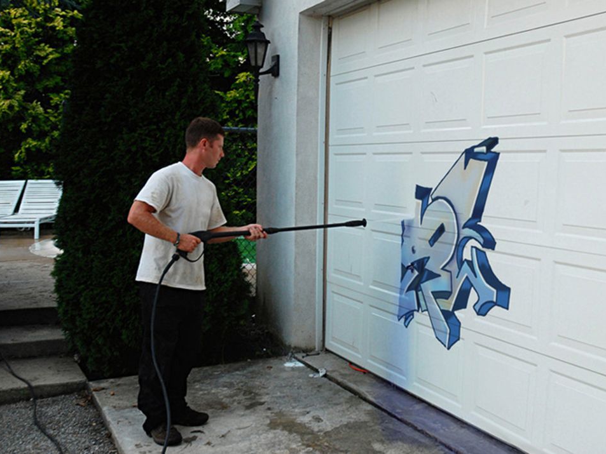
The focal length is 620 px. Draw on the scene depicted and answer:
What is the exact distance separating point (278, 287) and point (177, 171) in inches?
83.4

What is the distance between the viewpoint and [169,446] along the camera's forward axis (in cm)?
347

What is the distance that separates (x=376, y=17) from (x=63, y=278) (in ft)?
9.88

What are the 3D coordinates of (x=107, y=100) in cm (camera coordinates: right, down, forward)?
(-142, -92, 452)

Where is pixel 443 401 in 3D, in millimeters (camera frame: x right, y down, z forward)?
(865, 1076, 3824)

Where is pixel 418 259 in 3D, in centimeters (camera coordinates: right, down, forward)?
(74, 21, 400)

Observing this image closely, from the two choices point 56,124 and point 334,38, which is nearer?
point 334,38

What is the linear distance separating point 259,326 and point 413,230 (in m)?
2.20

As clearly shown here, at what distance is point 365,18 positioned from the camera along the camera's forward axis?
4.55 m

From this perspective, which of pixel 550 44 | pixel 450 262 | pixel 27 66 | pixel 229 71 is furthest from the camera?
pixel 229 71

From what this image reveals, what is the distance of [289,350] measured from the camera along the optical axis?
5.18 m

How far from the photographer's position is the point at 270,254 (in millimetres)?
5527

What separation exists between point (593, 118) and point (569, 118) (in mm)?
137

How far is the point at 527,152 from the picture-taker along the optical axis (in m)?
3.17

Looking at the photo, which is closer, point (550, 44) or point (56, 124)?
point (550, 44)

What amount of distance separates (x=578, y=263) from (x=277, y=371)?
2.56 meters

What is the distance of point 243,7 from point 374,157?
2203mm

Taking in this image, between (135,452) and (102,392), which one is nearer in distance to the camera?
(135,452)

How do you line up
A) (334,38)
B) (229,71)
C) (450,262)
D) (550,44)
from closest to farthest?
1. (550,44)
2. (450,262)
3. (334,38)
4. (229,71)

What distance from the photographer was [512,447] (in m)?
3.33

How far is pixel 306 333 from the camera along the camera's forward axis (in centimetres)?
516

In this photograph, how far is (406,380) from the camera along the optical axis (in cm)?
416

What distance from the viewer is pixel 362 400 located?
164 inches
